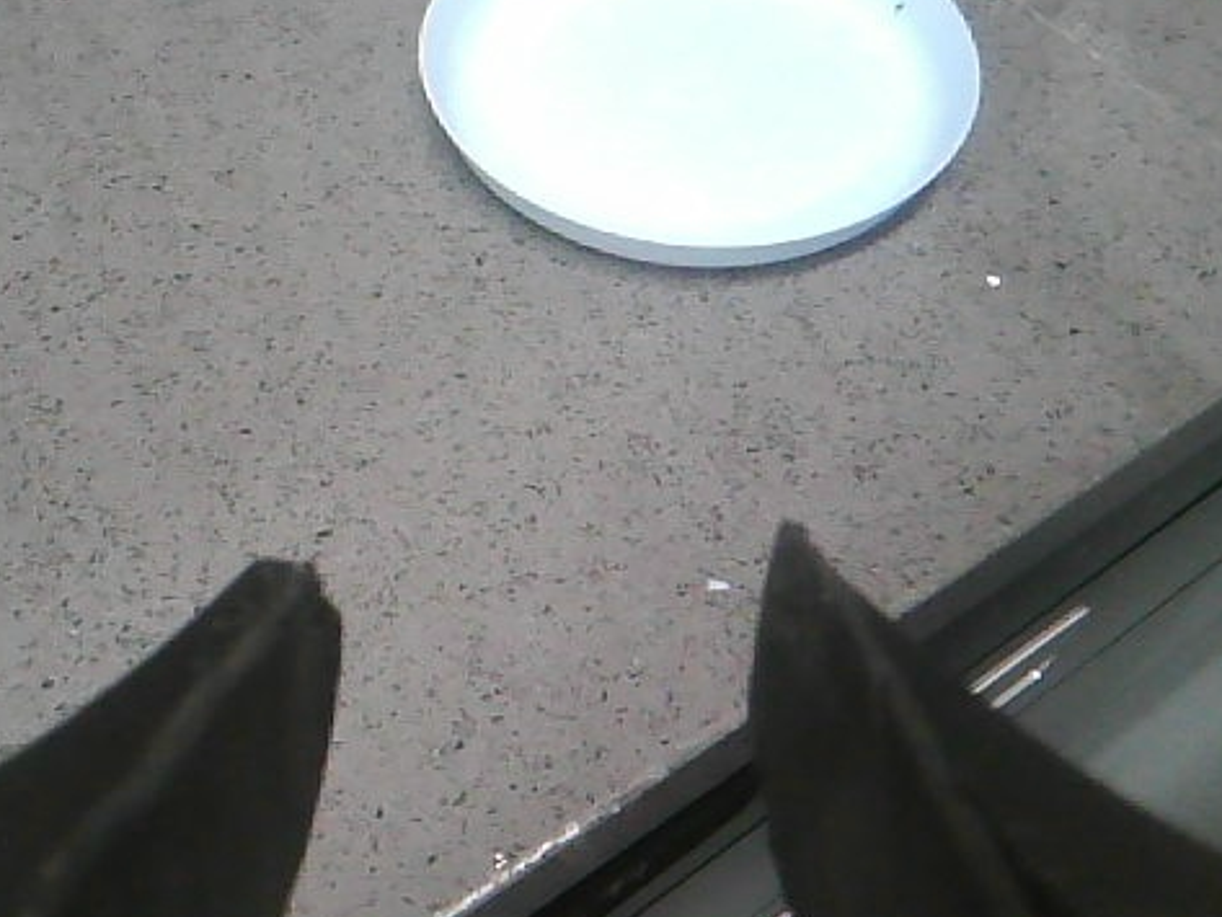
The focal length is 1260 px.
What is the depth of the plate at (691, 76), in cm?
41.3
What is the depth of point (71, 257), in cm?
38.9
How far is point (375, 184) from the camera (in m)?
0.409
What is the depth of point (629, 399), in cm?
35.8
